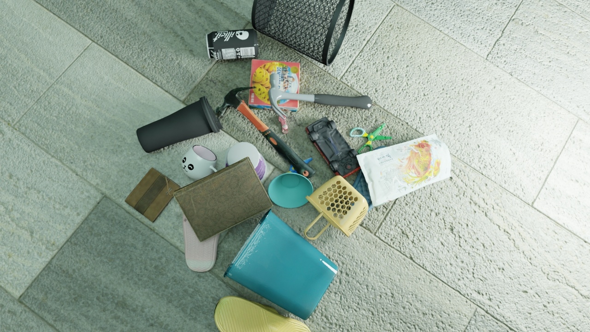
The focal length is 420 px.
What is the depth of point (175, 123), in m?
1.11
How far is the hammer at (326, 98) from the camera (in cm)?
121.6
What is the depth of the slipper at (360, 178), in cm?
117.9
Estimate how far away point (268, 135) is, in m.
1.17
